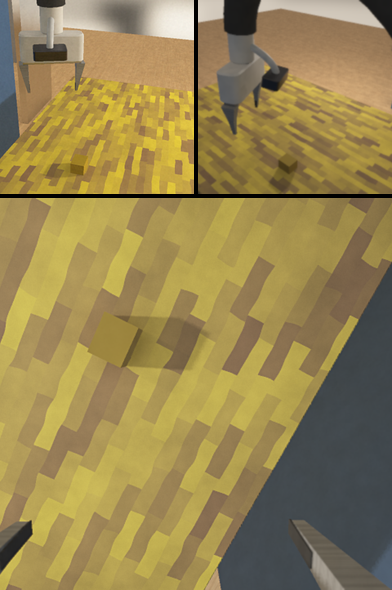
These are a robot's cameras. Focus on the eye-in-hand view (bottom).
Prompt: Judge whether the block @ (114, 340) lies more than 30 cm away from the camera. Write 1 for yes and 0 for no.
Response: 0

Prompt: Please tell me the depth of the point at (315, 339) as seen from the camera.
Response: about 28.8 cm

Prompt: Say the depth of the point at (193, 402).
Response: about 29.1 cm

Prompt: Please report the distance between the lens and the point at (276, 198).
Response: about 26.6 cm

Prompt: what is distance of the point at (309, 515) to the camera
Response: about 68.4 cm

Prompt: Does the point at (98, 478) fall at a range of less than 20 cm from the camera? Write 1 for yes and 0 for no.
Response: 0

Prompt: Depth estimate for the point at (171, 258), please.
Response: about 26.9 cm

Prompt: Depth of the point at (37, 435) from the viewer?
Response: about 28.8 cm

